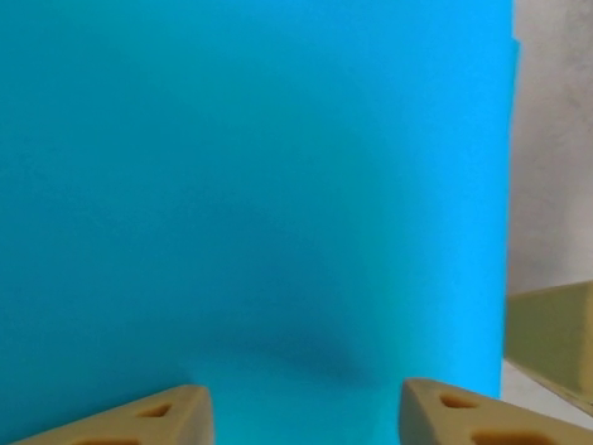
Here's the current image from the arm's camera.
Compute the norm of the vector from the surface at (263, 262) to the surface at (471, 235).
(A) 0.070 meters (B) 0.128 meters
(A)

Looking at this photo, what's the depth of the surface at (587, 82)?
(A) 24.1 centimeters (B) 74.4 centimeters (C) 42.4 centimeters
(A)

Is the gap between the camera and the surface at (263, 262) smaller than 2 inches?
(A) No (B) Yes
(A)

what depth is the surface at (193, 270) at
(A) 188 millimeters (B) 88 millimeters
(B)

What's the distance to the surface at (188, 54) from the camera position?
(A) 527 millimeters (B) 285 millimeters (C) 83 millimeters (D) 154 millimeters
(C)

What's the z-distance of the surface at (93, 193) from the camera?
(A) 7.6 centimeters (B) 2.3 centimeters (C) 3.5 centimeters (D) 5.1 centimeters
(A)

